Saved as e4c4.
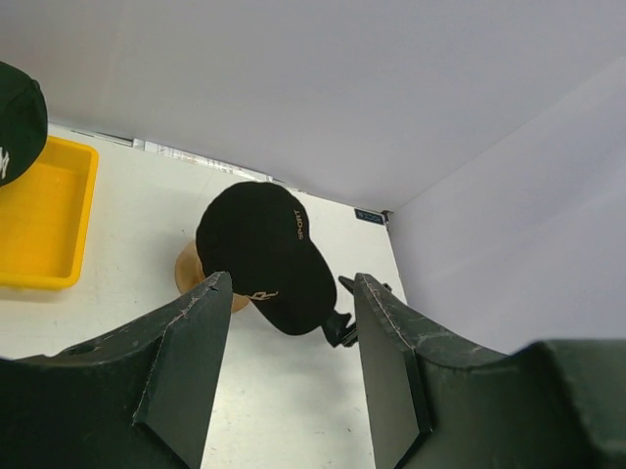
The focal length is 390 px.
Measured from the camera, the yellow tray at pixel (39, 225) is 585 mm away.
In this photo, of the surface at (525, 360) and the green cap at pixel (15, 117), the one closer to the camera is the surface at (525, 360).
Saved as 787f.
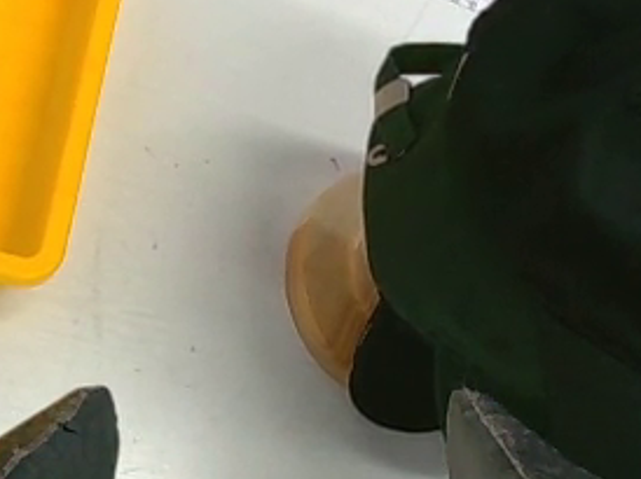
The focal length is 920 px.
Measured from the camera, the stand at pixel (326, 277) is 550 mm away.
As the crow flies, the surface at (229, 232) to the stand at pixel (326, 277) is 63 mm.
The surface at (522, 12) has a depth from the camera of 386 mm.
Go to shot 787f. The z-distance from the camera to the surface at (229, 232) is 554 mm.
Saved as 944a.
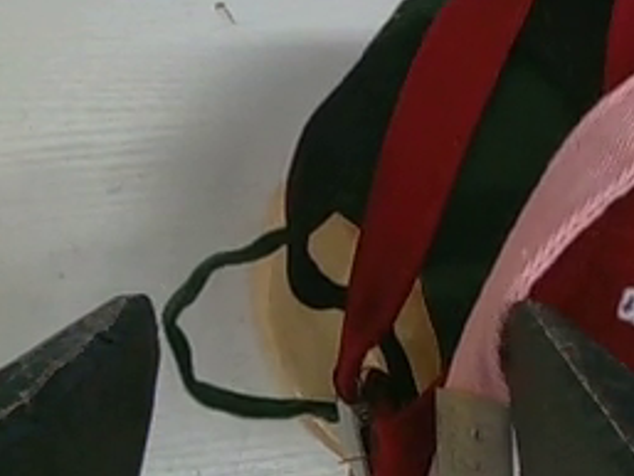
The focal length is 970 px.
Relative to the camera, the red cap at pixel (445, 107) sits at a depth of 176 mm.
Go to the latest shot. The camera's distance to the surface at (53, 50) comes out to 346 mm.
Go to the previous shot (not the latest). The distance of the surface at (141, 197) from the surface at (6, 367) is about 127 mm.
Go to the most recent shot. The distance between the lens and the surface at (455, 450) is 154 mm.
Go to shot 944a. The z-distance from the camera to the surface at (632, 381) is 105 mm.
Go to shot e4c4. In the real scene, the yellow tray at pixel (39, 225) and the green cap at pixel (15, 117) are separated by 167 mm, point to point.
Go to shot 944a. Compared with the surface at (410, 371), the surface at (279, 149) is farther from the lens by 196 mm.
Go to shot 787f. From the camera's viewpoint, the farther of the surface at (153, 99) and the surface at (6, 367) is the surface at (153, 99).
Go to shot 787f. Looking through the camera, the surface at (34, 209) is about 465 mm away.
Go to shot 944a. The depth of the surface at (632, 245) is 147 mm.
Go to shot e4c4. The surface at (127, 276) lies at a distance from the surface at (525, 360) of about 673 mm.
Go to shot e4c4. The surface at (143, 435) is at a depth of 72 mm.
